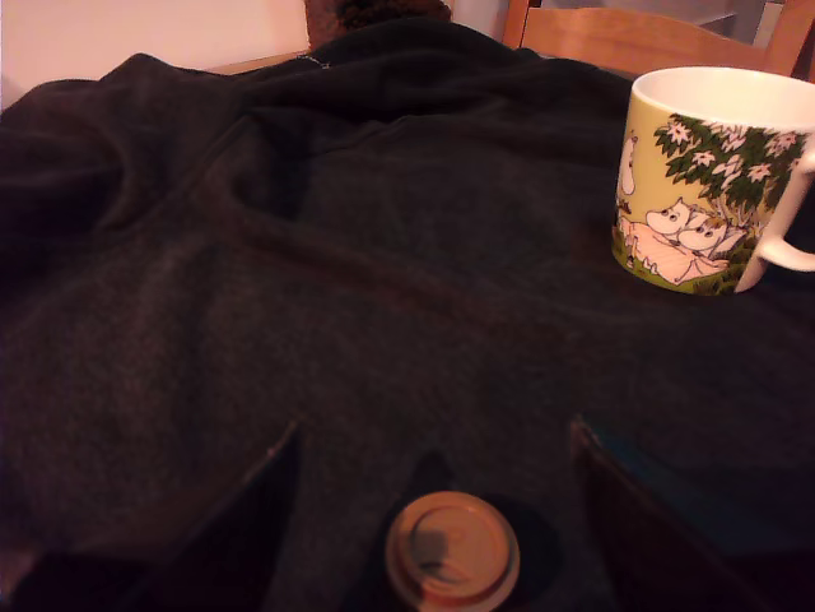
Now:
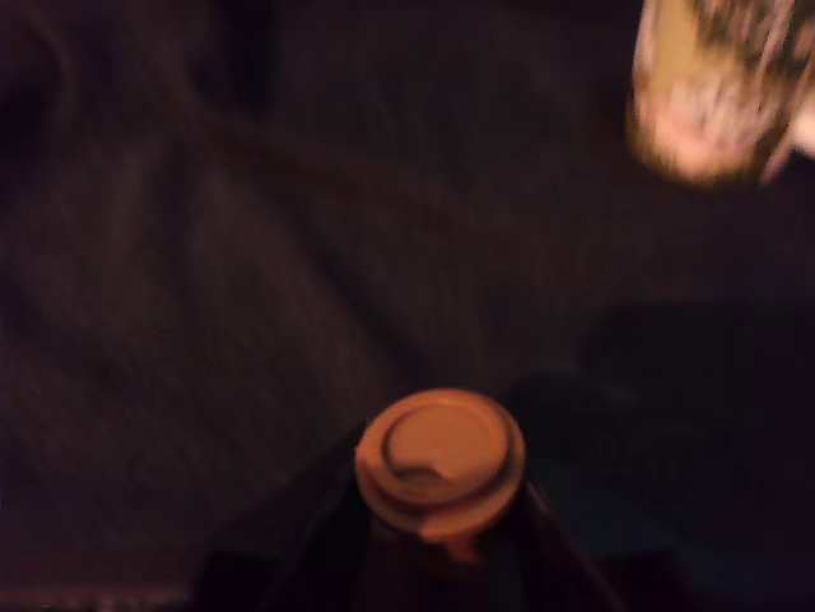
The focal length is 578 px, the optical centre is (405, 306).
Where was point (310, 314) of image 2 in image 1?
[320, 378]
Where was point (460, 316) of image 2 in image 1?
[458, 387]
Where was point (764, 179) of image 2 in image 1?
[739, 287]
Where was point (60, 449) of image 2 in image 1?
[73, 481]
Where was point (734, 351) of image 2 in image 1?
[715, 429]
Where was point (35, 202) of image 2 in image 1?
[84, 277]
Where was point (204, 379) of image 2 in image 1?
[216, 428]
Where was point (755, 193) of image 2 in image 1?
[733, 298]
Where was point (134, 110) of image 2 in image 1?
[182, 211]
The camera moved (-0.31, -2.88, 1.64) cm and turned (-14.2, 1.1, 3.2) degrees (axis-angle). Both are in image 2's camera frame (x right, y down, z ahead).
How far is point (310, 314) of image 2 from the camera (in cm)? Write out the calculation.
Match in image 1: (320, 378)
Lens distortion: small
Corrected for the turn = (320, 378) rotated by (14.2, -1.1, -3.2) degrees = (309, 239)
Disparity in y = 239 - 314 = -75 px
Pixels from centre = 239 - 306 = -67 px
Depth = (focal length * move down - pixels from centre * move ahead) / disparity = (578 * (-2.88) - (-67) * 1.64) / (-75) = (-1664.64 - (-109.88)) / (-75) = -1554.76 / (-75) = 20.7 cm
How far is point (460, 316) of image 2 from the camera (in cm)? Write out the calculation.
Match in image 1: (458, 387)
Lens distortion: small
Corrected for the turn = (458, 387) rotated by (14.2, -1.1, -3.2) degrees = (447, 240)
Disparity in y = 240 - 316 = -76 px
Pixels from centre = 240 - 306 = -66 px
Depth = (focal length * move down - pixels from centre * move ahead) / disparity = (578 * (-2.88) - (-66) * 1.64) / (-76) = (-1664.64 - (-108.24)) / (-76) = -1556.4 / (-76) = 20.5 cm
